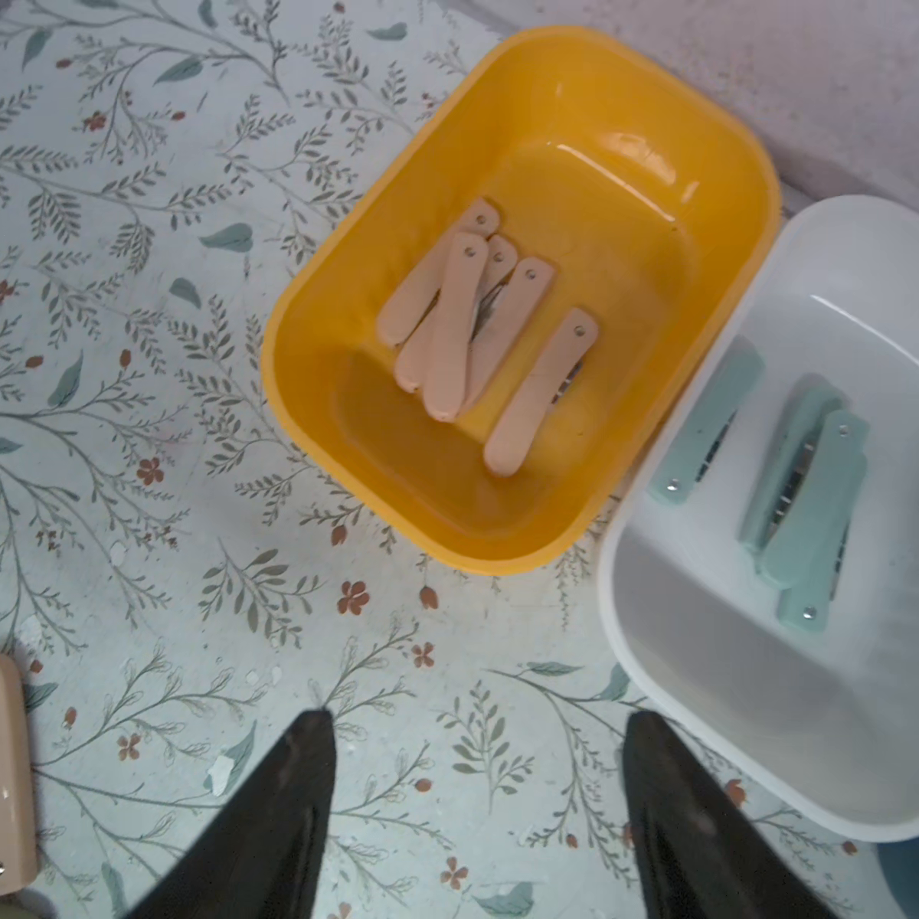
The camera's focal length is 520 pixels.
Along where the gripper points, the separation between its tips and the white box located at x=613, y=606 is 9.9 centimeters.
Counting only the direction the gripper points, the yellow box located at x=277, y=373 is ahead of the jaw tips by 15.5 centimeters.
For the fingers to line up with the yellow box located at x=277, y=373, the hand should shift 9.0 centimeters to the left.
To be in line with the white box located at x=613, y=606, the fingertips should slide 5.4 centimeters to the right.
Aligning the fingers with the yellow box located at x=277, y=373, as seen in the wrist camera, takes a vertical move of 1.4 centimeters up.
